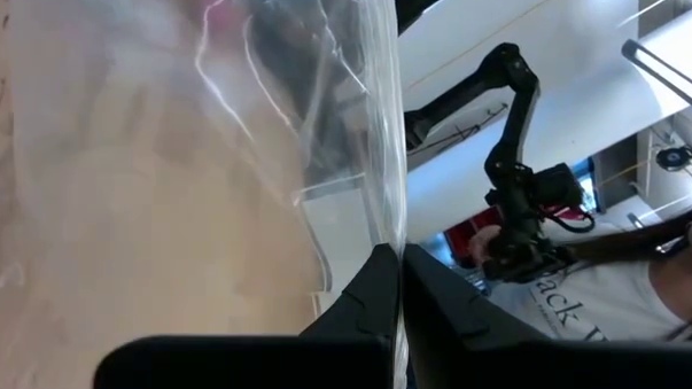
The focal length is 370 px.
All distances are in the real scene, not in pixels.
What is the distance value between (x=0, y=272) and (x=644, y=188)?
5078 mm

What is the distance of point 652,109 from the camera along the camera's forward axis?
8.787ft

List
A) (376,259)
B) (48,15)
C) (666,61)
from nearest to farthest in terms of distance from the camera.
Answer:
(376,259) → (48,15) → (666,61)

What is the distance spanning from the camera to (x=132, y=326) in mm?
233

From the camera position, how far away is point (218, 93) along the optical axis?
0.38m

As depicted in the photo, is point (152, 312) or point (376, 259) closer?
point (376, 259)

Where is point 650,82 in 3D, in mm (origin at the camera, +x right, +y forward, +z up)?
(2241, 2648, 829)

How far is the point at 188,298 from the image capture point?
279 millimetres

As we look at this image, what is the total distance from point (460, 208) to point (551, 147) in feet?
3.02

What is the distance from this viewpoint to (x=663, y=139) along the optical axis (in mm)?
3507

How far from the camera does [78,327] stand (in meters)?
0.21

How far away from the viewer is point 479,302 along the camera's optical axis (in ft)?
0.22

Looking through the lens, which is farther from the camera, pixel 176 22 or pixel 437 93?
pixel 437 93

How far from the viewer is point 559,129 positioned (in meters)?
2.79

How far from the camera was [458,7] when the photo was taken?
9.157ft

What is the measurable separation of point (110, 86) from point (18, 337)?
0.21 metres

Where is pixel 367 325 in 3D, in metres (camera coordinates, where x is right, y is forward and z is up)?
(0.004, 0.060, -0.021)

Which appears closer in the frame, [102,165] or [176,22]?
[102,165]

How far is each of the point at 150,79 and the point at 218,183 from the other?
11.2 cm

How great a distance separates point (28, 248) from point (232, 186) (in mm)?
173

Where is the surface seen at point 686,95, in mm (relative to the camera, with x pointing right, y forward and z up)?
(2365, 2487, 685)

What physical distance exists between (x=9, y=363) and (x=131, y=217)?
11.3 cm

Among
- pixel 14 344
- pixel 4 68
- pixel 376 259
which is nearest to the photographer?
pixel 376 259
